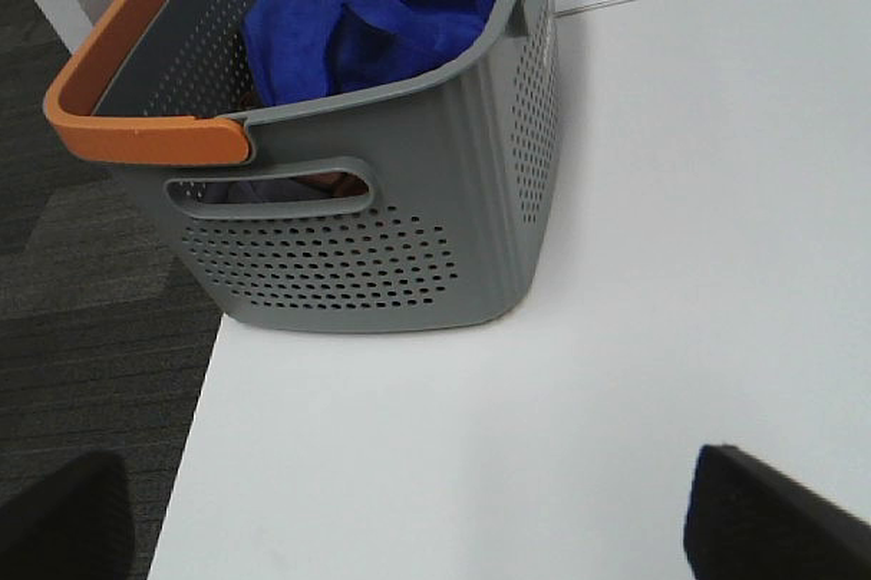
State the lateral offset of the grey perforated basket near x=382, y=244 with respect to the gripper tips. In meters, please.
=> 0.011 to the left
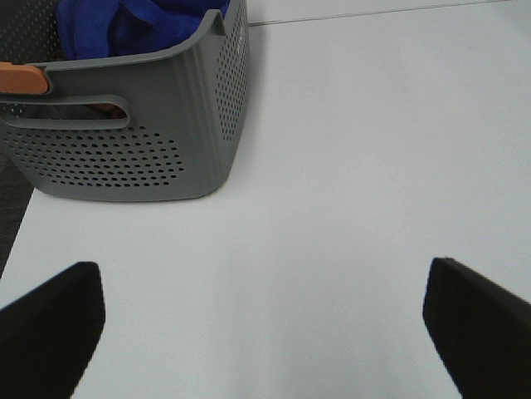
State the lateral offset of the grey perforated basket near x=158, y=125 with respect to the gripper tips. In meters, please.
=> 0.092 to the left
